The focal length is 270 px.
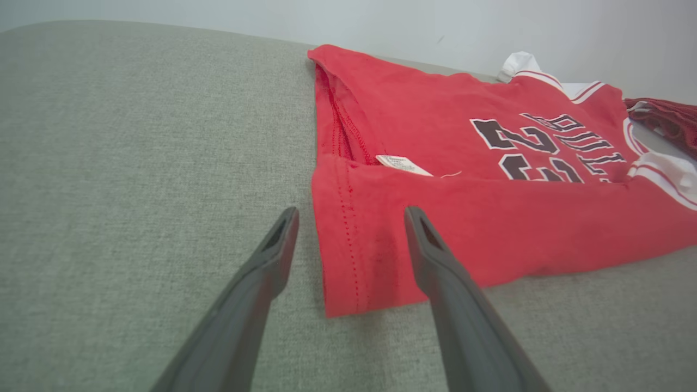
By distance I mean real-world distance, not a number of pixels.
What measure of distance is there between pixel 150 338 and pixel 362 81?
24.4 cm

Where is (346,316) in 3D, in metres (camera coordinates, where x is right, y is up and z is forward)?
(-0.001, -0.050, 0.122)

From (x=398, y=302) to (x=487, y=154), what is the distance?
160mm

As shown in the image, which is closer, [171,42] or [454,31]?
[171,42]

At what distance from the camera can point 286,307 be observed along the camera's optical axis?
11.8cm

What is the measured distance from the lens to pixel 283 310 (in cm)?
11.7

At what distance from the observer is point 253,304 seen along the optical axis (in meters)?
0.07

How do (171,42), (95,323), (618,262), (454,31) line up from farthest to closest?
(454,31), (171,42), (618,262), (95,323)

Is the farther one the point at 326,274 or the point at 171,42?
the point at 171,42

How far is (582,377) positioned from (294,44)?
392 millimetres

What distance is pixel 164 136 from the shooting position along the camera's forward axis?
162 mm

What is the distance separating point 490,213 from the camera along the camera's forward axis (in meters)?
0.16

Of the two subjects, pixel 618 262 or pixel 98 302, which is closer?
pixel 98 302

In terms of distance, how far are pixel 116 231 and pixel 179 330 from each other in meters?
0.06

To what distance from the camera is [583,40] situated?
1.807 feet

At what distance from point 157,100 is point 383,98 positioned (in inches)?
7.09

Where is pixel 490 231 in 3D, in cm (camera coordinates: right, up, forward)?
(8.3, -1.4, 15.3)

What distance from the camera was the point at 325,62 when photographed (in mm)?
246

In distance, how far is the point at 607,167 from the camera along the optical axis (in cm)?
24.3

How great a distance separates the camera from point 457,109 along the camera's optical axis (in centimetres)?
25.6

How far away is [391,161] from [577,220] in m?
0.13

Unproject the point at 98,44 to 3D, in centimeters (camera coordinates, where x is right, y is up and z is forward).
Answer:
(-23.5, 15.3, 23.0)

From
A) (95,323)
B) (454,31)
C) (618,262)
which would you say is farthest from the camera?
(454,31)
